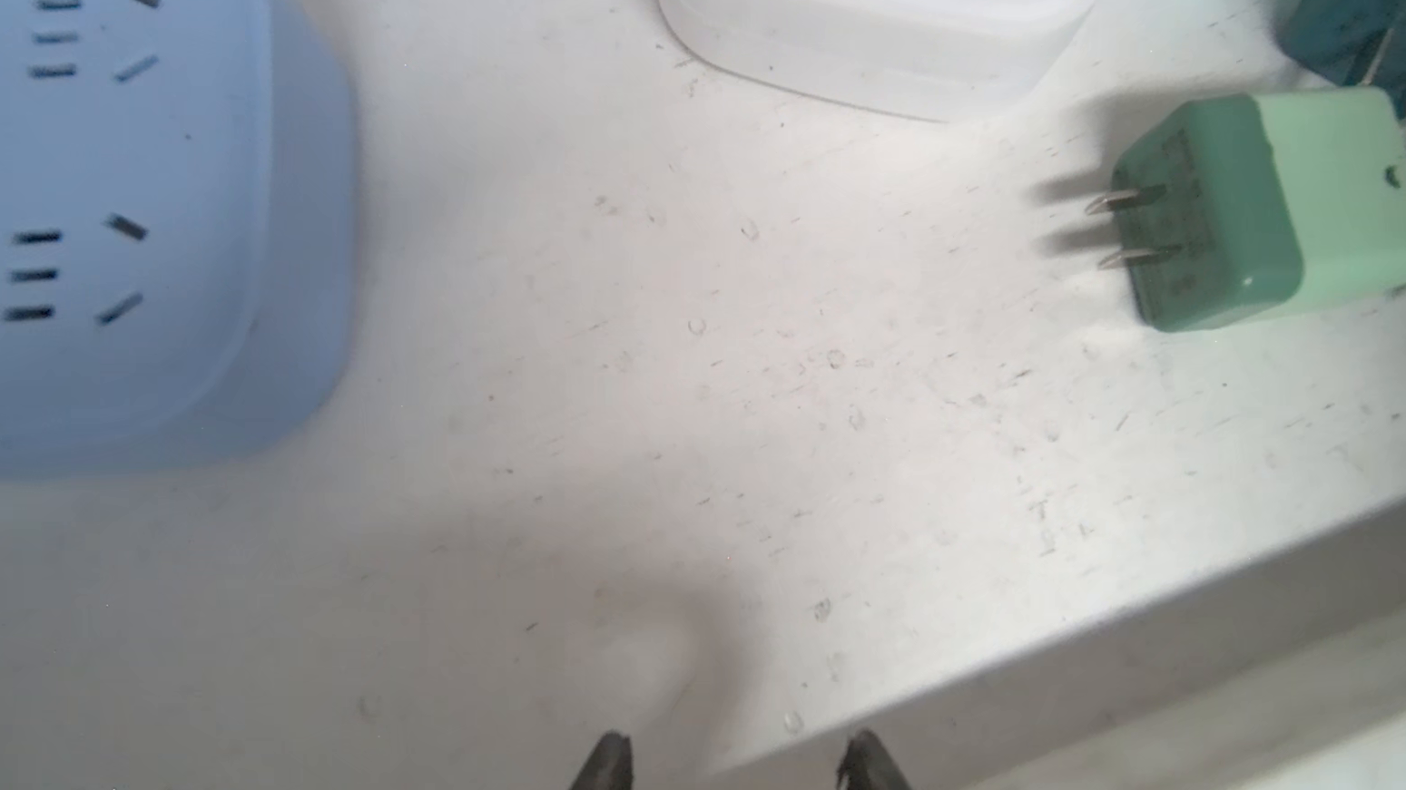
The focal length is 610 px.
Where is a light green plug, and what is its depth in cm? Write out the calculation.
Position in the image: (1268, 209)
Edges: (1241, 96), (1279, 314)
Span in pixels = sqrt((1279 - 1241)^2 + (314 - 96)^2) = 221 px
Actual span: about 4.1 cm
Depth = focal length * actual span / span in pixels = 610 * 4.1 / 221 = 11.3 cm
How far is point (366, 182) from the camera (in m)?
0.137
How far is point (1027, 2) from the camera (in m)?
0.118
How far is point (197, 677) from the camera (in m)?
0.120
